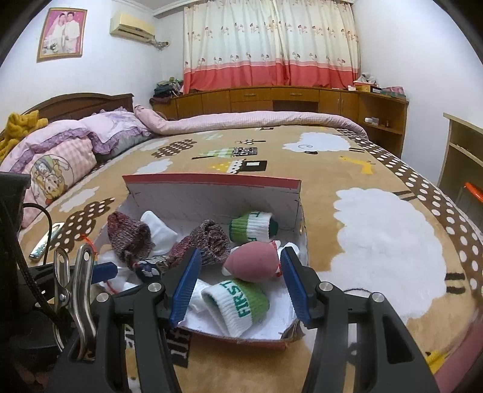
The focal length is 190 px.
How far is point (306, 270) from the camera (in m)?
0.089
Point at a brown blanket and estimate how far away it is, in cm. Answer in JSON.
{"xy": [377, 236], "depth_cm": 23.0}
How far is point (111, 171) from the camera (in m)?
0.698
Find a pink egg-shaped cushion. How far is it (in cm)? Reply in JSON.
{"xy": [253, 261], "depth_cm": 15.6}
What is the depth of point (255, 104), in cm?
212.1
